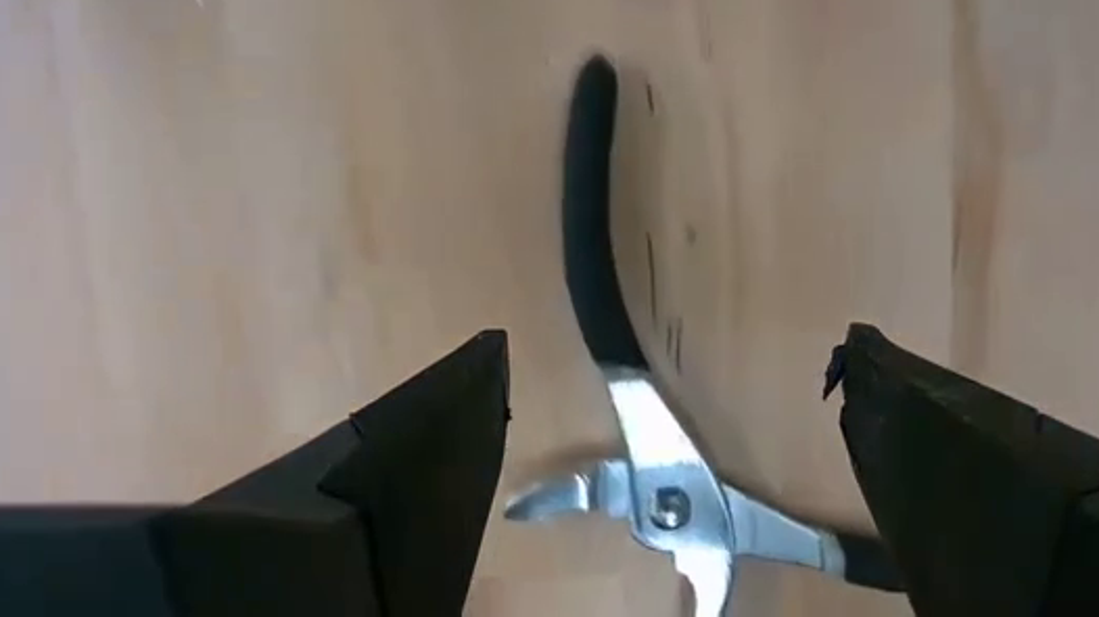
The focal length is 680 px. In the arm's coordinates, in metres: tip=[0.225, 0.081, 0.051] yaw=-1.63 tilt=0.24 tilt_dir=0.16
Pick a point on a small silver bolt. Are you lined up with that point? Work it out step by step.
Small silver bolt: at (669, 513)
Where the gripper would land: (671, 295)
Error right in the image: about -0.001 m
Error up in the image: about -0.057 m
Image right, in the arm's axes = (cos(yaw), sin(yaw)) = (cos(-1.63), sin(-1.63)) = (-0.059, -0.998)
Image up, in the arm's axes = (-sin(yaw), cos(yaw)) = (0.998, -0.059)
Move = error right * image right + error up * image up = -0.001 * (-0.059, -0.998) + (-0.057) * (0.998, -0.059) = (-0.057, 0.004) m
Goal = tip + move = (0.225, 0.081) + (-0.057, 0.004) = (0.168, 0.085) m
Length of the move = sqrt((-0.057)^2 + 0.004^2) = 0.057 m
Lined up (within 0.02 m)? 0.057 >= 0.02, so no
